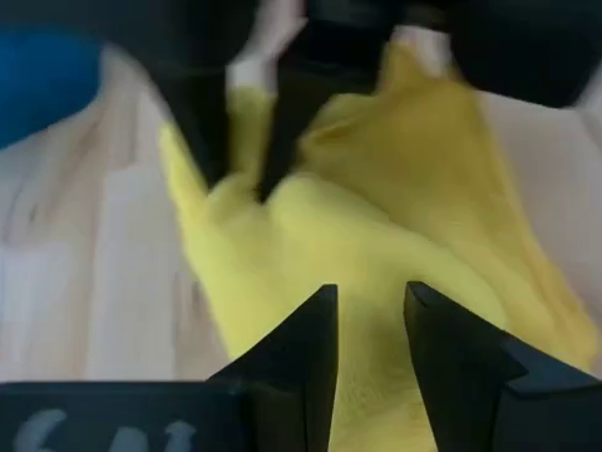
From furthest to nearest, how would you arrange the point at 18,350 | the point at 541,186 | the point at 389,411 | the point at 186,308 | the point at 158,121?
the point at 158,121, the point at 18,350, the point at 186,308, the point at 541,186, the point at 389,411

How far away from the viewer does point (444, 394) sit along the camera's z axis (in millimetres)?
75

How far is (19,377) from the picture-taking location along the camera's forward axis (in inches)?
7.40

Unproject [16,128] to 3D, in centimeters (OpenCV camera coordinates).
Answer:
(-17.1, -5.9, 25.8)

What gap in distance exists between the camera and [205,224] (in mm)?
160

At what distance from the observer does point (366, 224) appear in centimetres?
14.2

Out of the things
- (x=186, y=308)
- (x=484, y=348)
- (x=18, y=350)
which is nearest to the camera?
(x=484, y=348)

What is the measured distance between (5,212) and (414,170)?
0.747 feet

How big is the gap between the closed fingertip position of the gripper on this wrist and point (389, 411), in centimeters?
3.8

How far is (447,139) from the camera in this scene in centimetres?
15.4

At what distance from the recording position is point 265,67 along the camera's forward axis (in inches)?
8.53

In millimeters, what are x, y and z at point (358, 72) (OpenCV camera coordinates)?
(15, -39, 103)

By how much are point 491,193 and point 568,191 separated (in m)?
0.026

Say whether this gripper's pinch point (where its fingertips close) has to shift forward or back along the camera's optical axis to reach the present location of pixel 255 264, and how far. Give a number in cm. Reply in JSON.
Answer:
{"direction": "forward", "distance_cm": 4.1}

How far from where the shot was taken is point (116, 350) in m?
0.176

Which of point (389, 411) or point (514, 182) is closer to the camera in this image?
point (389, 411)

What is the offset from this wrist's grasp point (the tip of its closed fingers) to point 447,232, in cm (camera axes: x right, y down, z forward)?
(3.4, -1.8, 3.4)

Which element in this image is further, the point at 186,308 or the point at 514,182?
the point at 186,308

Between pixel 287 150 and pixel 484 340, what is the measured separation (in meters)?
0.092

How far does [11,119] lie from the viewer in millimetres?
252

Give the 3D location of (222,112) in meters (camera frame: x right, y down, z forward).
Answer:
(-0.027, -0.040, 0.146)

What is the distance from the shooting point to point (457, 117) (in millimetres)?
156

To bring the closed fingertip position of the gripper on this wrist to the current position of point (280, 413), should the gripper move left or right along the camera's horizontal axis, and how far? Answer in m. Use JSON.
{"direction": "left", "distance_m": 0.021}

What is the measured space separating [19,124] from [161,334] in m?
0.176

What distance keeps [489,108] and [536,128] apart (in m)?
0.020

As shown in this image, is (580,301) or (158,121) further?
(158,121)
